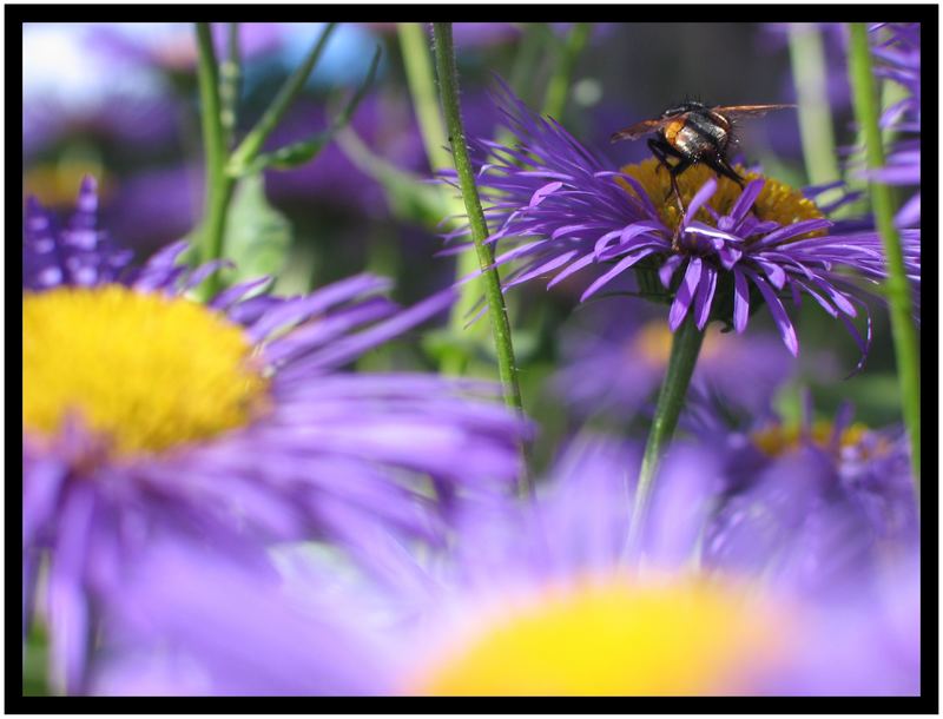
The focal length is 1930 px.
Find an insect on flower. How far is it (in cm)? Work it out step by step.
Location: (693, 137)
Endpoints: (613, 142), (792, 106)
Size in the image = √((792 - 613)² + (142 - 106)²) = 183 px
Physical size ≈ 1.5 cm
Distance from the camera = focal length × physical size / size in the image = 1930 × 1.5 / 183 = 15.8 cm
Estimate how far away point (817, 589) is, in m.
0.120
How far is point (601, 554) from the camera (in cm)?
12.7
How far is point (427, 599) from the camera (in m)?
0.126
